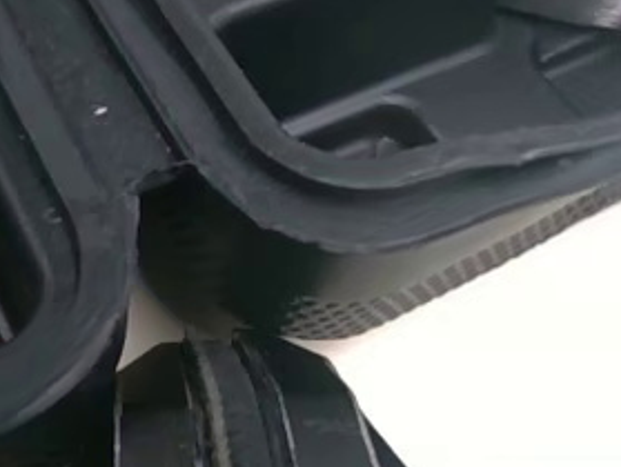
Seen from the camera, the spot at (341, 94) lies at a depth of 10.8 cm.
In this image, the depth of the spot at (210, 101) is roughly 8.0 cm.
From the camera's viewpoint, the closer of the spot at (566, 118) and the spot at (83, 234) is the spot at (83, 234).
Measured in 3D, the distance from the spot at (83, 234) to the spot at (210, 101) is 1.8 cm.
In camera coordinates, the spot at (239, 341) has a depth of 8.2 cm.
The spot at (194, 456) lies at roughly 6.5 cm from the camera.
The range from the camera to the spot at (72, 36) is 8.4 cm.
